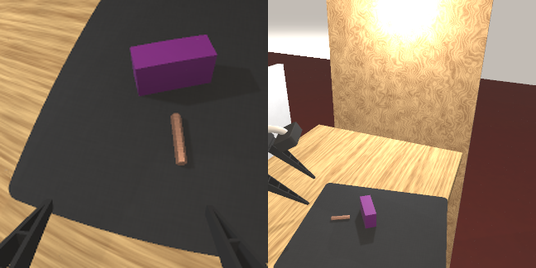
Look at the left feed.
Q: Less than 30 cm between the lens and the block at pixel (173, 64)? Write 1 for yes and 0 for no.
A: 1
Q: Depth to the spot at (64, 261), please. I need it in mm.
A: Roughly 171 mm.
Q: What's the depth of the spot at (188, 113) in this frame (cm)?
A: Looks like 21.4 cm.
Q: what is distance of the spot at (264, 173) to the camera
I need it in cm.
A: Its depth is about 18.5 cm.
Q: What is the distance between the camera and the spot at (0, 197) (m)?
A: That's 0.196 m.
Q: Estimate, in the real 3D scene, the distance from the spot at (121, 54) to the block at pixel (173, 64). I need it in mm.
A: Close to 73 mm.
